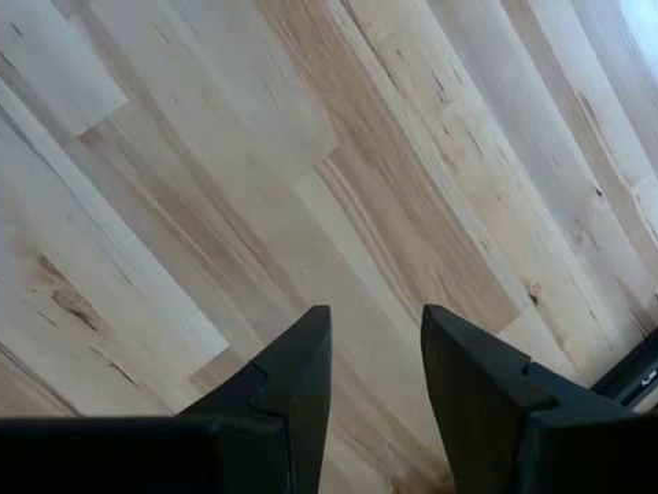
**Question:** From the viewpoint of this shot, is pixel 616,235 under 30in away? (Y/N)
**Answer:** Y.

**Question:** In this picture, how far from the camera is pixel 148,349? Answer in a sentence.
**Answer:** The camera is separated from pixel 148,349 by 10.4in.

**Question:** By how much does the camera's distance to pixel 623,394 exceed its distance to pixel 118,34? Answer in a sentence.
**Answer:** The additional distance from the camera to pixel 623,394, beyond pixel 118,34, is 3.1in.

